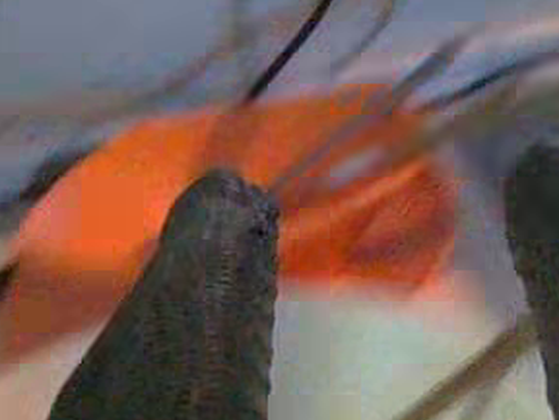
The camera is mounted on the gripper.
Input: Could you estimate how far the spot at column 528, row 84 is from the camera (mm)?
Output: Roughly 536 millimeters.
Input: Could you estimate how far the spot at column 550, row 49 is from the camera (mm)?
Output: Roughly 543 millimeters.
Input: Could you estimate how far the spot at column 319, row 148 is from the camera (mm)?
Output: Roughly 420 millimeters.
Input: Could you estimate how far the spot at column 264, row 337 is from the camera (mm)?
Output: Roughly 84 millimeters.
